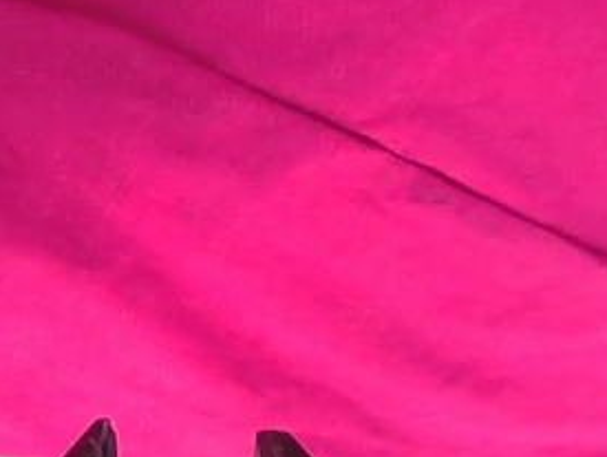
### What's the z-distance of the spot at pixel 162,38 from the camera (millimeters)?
The distance between the lens and the spot at pixel 162,38 is 152 millimeters.

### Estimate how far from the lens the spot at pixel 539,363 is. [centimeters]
The z-distance from the camera to the spot at pixel 539,363 is 24.9 centimeters.

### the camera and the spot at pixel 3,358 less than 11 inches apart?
Yes

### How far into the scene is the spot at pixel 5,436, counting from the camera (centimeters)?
The spot at pixel 5,436 lies at roughly 20.0 centimeters from the camera.

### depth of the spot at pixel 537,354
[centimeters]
Looking through the camera, the spot at pixel 537,354 is about 24.5 centimeters away.

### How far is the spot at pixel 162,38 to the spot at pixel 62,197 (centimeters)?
The vector from the spot at pixel 162,38 to the spot at pixel 62,197 has a length of 3.6 centimeters.

